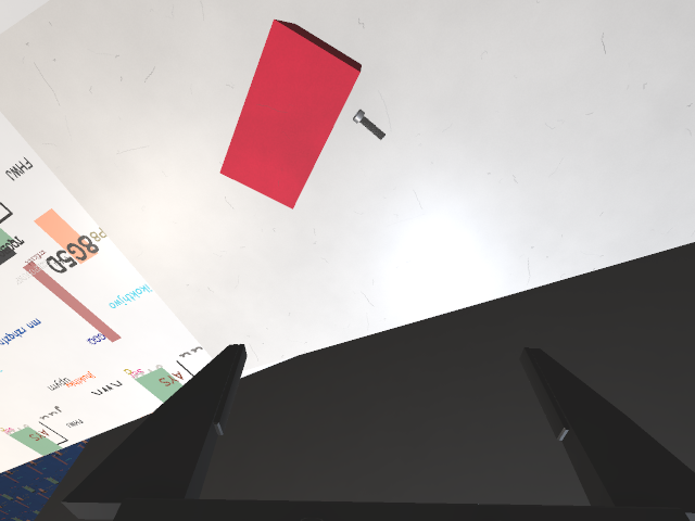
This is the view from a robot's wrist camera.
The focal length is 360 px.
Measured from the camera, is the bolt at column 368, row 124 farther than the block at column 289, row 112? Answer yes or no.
yes
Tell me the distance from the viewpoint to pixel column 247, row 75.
21.2 cm
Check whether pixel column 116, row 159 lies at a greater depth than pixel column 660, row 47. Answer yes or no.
yes
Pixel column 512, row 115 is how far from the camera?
21.7 cm
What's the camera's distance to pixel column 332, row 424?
69.0 cm
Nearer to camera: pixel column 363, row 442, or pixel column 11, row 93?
pixel column 11, row 93
